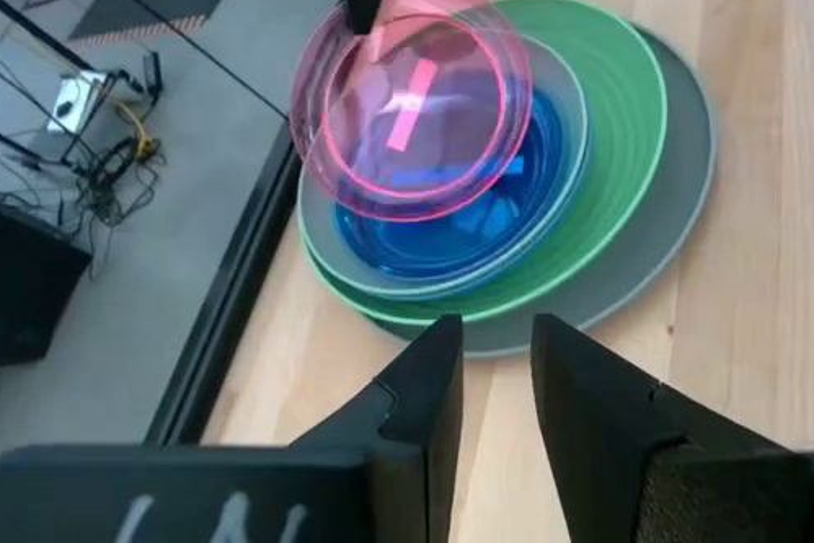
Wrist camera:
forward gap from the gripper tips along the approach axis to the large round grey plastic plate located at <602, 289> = 15.7 centimeters
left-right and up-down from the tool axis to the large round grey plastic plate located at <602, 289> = right by 6.9 centimeters, down by 5.6 centimeters
